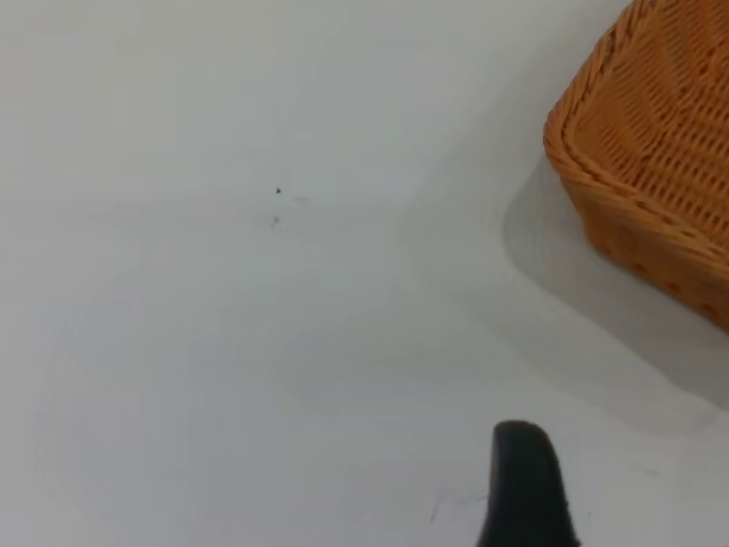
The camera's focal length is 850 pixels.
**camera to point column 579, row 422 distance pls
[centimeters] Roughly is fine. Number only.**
44

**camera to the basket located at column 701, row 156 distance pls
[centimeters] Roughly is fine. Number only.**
51

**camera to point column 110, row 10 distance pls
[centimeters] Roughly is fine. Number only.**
59

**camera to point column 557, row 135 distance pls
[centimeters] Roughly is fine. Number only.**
41

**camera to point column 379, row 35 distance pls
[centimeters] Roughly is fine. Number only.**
57

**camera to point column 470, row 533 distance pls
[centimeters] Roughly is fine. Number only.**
42

